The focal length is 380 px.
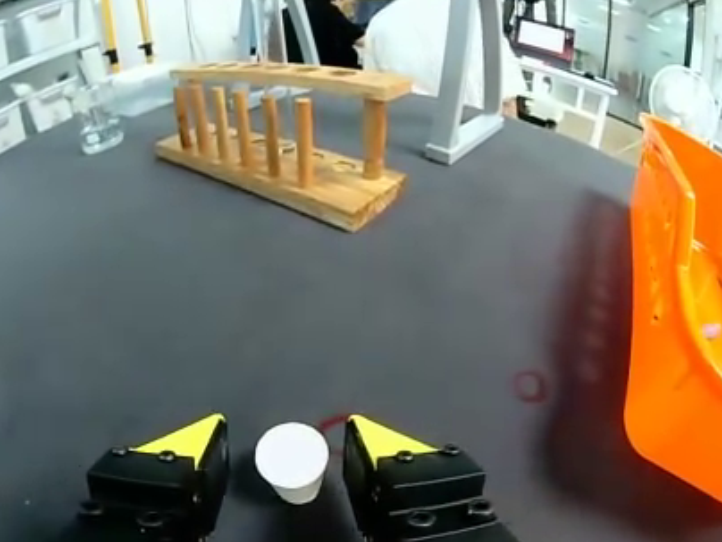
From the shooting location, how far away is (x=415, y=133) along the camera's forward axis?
37.8 cm

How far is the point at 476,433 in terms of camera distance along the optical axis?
13.2 centimetres

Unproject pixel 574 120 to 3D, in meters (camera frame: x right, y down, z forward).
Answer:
(1.923, -1.283, 2.729)

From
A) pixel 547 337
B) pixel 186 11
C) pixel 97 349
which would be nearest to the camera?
pixel 97 349

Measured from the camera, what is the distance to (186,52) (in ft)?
7.01

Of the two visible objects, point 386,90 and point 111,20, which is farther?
point 111,20

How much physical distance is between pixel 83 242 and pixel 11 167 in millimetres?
371

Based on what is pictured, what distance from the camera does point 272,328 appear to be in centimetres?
16.9

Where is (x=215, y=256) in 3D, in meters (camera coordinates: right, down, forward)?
(-0.084, -0.009, 0.207)

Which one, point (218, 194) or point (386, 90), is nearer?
point (386, 90)

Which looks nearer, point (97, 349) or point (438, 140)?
point (97, 349)

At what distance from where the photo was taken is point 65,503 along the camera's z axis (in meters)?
0.09

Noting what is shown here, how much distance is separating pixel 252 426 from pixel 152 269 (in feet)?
0.40

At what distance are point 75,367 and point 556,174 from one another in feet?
1.32

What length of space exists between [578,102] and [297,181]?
5.902ft

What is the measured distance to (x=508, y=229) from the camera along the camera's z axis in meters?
0.24

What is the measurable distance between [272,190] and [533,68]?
65.42 inches

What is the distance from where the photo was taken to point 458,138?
0.33 metres

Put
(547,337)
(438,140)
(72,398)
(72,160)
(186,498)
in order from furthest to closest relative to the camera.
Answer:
(72,160), (438,140), (547,337), (72,398), (186,498)

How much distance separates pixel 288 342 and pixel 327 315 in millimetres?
24

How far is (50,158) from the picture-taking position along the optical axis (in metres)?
0.37

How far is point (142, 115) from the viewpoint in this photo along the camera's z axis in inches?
18.63

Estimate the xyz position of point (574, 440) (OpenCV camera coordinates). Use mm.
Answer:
(93, 68, 128)
